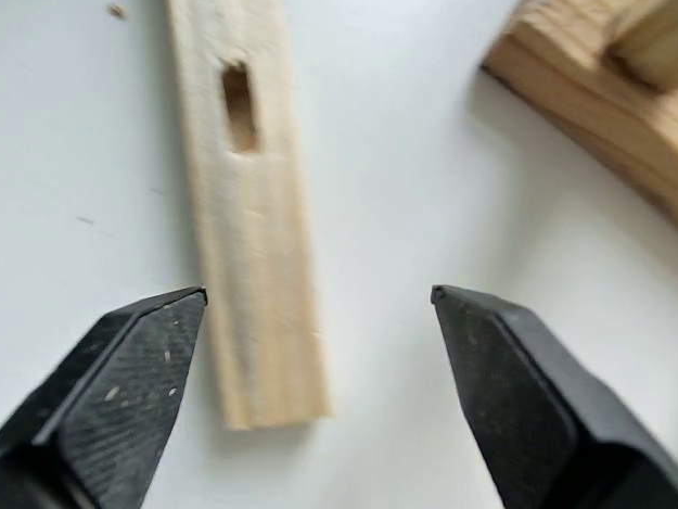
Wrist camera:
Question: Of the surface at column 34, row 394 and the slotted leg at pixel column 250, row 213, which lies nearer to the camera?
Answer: the surface at column 34, row 394

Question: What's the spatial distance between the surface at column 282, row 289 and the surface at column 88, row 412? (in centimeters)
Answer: 6.7cm

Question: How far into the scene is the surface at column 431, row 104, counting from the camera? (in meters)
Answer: 0.137m

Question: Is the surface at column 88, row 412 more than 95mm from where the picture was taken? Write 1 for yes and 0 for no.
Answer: 0

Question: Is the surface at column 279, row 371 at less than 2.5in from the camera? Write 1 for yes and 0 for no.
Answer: 0

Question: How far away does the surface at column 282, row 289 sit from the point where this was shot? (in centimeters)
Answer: 11.2cm

